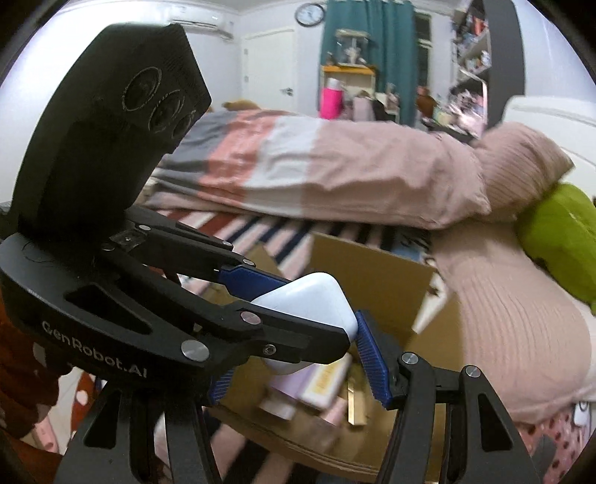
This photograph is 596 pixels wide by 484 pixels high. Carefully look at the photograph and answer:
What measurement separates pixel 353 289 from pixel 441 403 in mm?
169

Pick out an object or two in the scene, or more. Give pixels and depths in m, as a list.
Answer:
- orange label (320, 384): 0.231 m

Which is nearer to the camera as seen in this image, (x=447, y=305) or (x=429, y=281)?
(x=447, y=305)

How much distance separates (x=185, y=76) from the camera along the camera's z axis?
0.067 metres

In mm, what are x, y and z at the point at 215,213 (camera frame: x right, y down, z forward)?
(-236, -117, 635)

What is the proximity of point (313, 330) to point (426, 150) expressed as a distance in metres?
0.518

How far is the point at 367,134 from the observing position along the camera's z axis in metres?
0.535

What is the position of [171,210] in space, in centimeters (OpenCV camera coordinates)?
(-39.7, -13.6, 64.9)

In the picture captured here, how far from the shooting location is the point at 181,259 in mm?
109

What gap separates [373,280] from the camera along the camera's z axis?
0.217 metres

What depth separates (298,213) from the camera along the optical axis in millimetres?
558

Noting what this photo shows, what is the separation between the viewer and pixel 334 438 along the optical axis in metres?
0.197

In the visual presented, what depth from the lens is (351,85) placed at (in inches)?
85.15

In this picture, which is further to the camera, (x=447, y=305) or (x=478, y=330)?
(x=478, y=330)

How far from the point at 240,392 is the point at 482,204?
18.58 inches

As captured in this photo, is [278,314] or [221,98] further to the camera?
[221,98]

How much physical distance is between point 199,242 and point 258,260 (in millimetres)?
103

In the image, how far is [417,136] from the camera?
1.497 feet
